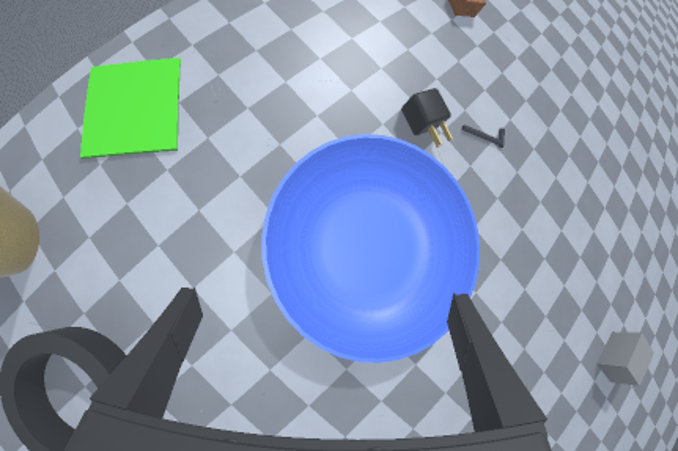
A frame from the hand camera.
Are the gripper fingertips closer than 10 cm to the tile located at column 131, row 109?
Nope

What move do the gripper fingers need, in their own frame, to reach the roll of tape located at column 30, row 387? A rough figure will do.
Left: 22 cm / down: 11 cm / back: 1 cm

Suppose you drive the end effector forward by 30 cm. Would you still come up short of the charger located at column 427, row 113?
Nope

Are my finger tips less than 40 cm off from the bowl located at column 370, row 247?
Yep

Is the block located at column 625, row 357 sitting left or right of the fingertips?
Right

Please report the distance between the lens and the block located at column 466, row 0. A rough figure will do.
Roughly 37 cm

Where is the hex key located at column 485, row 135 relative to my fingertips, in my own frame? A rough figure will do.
Right: 14 cm / up: 0 cm / forward: 23 cm

